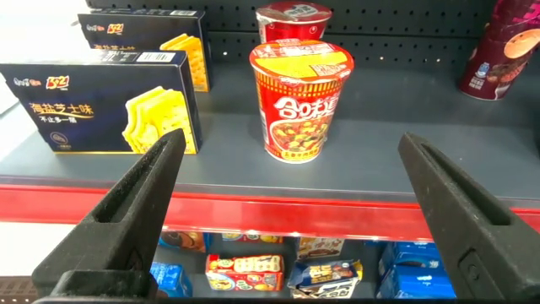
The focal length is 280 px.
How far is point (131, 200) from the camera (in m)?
0.085
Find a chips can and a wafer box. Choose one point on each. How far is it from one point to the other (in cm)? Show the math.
Chips can: pixel (501, 55), depth ≈ 34.2 cm
Wafer box: pixel (145, 29), depth ≈ 32.9 cm
Gap across the image ≈ 44.2 cm
Depth gap = 34.2 - 32.9 = 1.3 cm
Distance = sqrt(gap across the image^2 + depth gap^2) = sqrt(44.2^2 + 1.3^2) = 44.2 cm
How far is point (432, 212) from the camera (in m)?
0.099
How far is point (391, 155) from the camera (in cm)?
29.4
